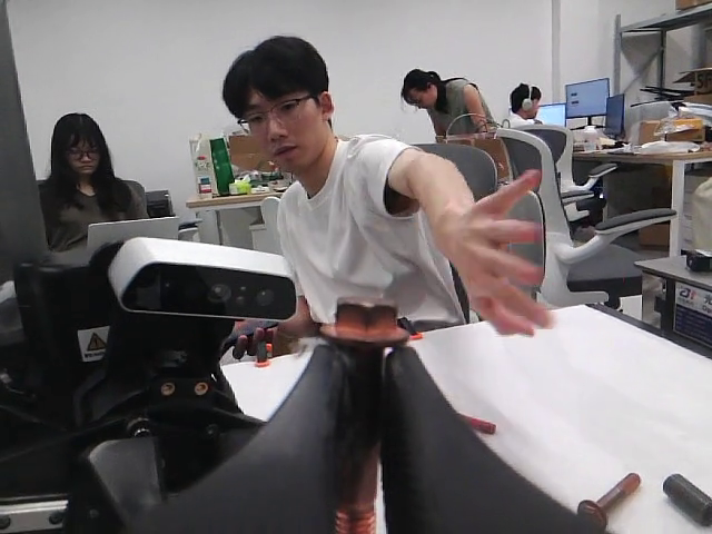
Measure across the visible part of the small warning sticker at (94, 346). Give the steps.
Physical size ≈ 1.4 cm
Endpoints: (92, 329), (97, 360)
Apparent size = √((97 - 92)² + (360 - 329)²) = 31 px
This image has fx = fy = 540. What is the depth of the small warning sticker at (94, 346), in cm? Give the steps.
Depth = focal length × physical size / apparent size = 540 × 1.4 / 31 = 24.4 cm
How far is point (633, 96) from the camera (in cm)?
458.4
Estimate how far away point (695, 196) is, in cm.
283.8
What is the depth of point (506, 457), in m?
0.441
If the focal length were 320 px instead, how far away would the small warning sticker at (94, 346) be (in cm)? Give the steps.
Depth = focal length × physical size / apparent size = 320 × 1.4 / 31 = 14.5 cm
